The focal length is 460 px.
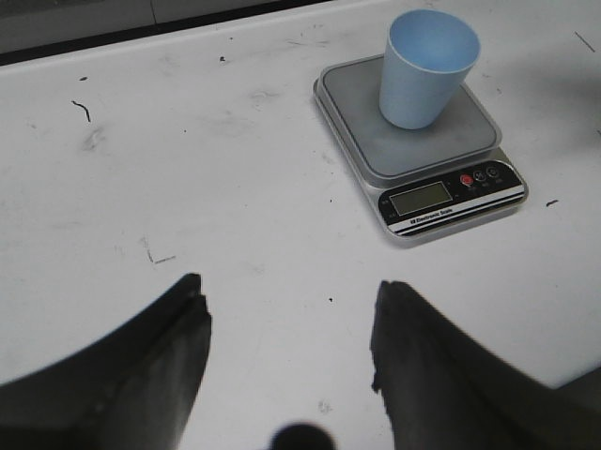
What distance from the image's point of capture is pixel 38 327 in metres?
0.352

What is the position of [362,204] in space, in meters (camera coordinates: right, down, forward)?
(0.058, 0.001, 0.429)

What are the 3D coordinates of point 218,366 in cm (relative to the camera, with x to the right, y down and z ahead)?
(-6.2, 12.2, 34.7)

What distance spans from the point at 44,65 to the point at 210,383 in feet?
1.248

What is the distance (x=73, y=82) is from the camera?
48.4cm

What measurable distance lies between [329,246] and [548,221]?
21.0 cm

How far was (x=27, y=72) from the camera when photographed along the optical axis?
48.6cm

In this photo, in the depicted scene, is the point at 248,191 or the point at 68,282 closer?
the point at 68,282

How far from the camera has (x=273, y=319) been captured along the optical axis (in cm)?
36.8

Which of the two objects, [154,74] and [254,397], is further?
[154,74]

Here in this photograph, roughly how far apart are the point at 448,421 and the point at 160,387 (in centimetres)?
5.2

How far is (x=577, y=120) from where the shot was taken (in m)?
0.505

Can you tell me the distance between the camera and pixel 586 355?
370 millimetres

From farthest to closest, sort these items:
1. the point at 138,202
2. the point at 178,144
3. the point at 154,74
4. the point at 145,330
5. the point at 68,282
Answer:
the point at 154,74 > the point at 178,144 > the point at 138,202 > the point at 68,282 > the point at 145,330

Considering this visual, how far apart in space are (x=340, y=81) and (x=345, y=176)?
97 mm

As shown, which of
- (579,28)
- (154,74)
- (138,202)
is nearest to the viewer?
(138,202)

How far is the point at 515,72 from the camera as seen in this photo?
0.538 m

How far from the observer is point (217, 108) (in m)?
0.479

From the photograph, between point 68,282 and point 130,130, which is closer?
point 68,282

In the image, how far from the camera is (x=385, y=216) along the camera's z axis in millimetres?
399

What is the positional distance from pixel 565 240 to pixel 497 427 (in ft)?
1.369

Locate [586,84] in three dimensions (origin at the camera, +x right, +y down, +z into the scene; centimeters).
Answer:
(32.9, -13.8, 53.6)

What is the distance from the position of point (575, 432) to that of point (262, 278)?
1.087 ft
